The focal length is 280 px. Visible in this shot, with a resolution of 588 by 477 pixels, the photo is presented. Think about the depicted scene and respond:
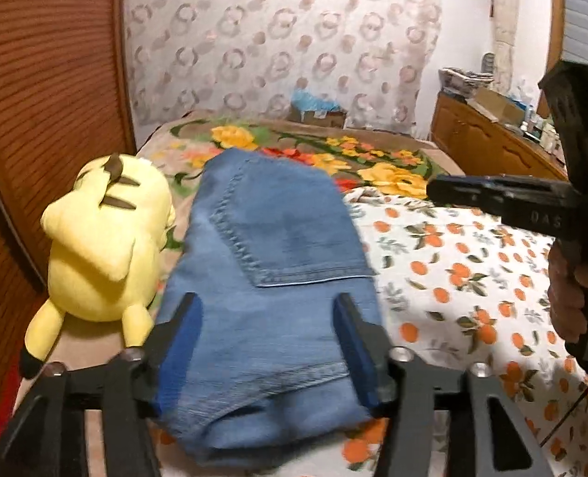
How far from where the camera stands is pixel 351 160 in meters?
1.073

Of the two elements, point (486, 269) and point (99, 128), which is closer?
point (486, 269)

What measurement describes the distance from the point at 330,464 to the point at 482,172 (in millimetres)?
1914

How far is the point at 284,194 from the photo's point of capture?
25.1 centimetres

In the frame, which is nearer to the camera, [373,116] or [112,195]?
[112,195]

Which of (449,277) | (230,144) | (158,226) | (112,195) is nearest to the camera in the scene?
(449,277)

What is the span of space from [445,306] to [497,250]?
0.161m

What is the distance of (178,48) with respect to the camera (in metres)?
1.429

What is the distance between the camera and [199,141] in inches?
38.34

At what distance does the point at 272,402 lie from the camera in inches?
5.35

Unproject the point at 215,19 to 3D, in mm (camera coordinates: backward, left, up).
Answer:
(-1350, 453, 1373)

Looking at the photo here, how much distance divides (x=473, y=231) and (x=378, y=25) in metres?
1.848

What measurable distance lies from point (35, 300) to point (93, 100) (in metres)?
0.598

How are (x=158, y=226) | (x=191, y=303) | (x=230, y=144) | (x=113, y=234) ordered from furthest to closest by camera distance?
(x=230, y=144) → (x=158, y=226) → (x=113, y=234) → (x=191, y=303)

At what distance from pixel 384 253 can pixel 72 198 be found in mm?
466

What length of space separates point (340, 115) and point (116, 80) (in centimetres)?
135.7

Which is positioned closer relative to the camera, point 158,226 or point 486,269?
point 486,269

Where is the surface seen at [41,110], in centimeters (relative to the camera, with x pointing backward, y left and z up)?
(-40.6, 56.6, 29.4)

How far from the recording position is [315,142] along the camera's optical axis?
1.154 m

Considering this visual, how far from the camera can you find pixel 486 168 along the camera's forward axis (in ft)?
4.859

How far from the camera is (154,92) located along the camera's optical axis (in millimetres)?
1595

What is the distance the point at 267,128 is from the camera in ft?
3.902

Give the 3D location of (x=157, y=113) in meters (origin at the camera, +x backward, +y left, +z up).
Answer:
(-1.700, 0.941, 0.883)
